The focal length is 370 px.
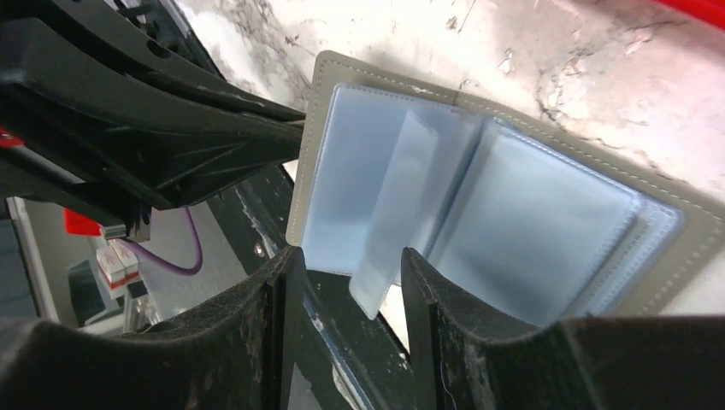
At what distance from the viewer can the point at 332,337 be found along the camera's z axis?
0.27 metres

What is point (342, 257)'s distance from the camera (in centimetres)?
17.4

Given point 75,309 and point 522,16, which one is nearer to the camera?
point 522,16

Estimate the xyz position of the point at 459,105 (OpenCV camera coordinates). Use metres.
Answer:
(0.041, -0.044, 0.161)

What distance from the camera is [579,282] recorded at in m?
0.13

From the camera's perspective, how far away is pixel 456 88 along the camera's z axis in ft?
0.53

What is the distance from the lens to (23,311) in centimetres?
159.5

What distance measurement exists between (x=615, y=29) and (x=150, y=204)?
0.20 metres

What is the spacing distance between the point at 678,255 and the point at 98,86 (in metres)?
0.20

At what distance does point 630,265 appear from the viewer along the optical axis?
119mm

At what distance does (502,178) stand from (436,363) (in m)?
0.08

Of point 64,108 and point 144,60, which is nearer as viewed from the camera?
point 64,108

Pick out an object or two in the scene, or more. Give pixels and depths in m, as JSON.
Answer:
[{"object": "holder", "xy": [530, 222], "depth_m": 0.133}]

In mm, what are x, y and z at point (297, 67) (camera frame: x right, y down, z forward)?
(-42, -88, 233)

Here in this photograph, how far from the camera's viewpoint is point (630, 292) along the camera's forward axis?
0.12 meters

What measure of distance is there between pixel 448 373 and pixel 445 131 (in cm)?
9.5

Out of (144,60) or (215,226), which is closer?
(144,60)

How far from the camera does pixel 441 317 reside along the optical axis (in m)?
0.08
